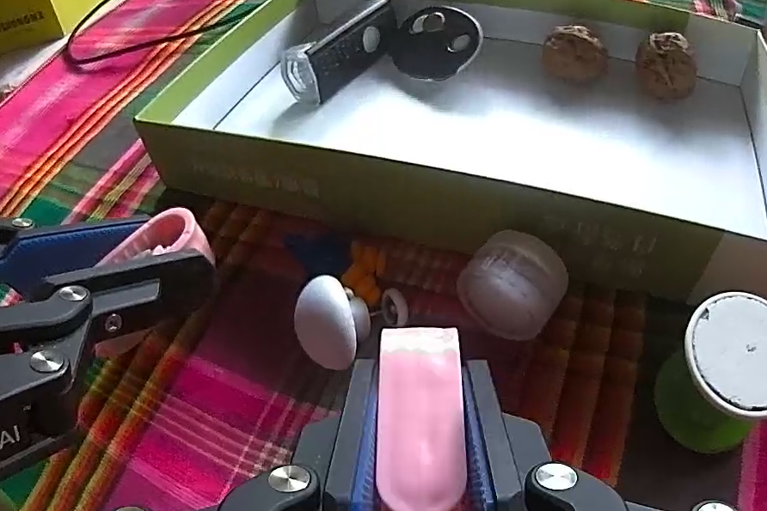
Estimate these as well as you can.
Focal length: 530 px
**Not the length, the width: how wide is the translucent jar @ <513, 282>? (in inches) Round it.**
1

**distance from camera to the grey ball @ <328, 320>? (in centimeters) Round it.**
13

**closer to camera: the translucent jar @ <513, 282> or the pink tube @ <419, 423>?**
pink tube

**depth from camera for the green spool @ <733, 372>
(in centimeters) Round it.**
10

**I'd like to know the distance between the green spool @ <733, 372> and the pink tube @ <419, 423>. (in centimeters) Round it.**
7

